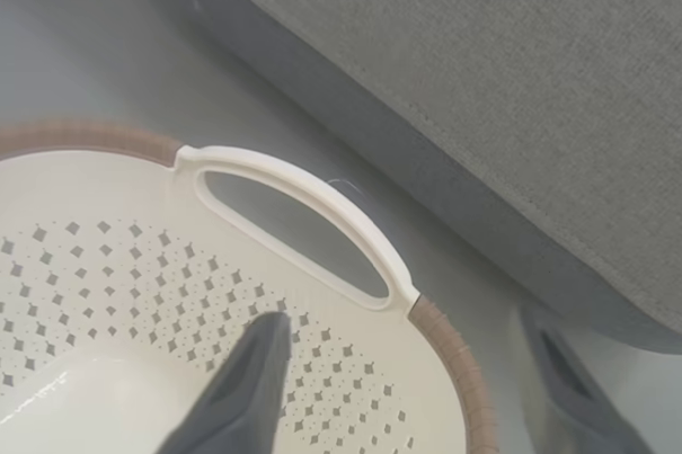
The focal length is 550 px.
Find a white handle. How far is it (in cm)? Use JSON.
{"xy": [246, 163], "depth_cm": 20.8}
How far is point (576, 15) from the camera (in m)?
0.256
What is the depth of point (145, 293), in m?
0.262
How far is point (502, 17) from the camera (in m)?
0.274
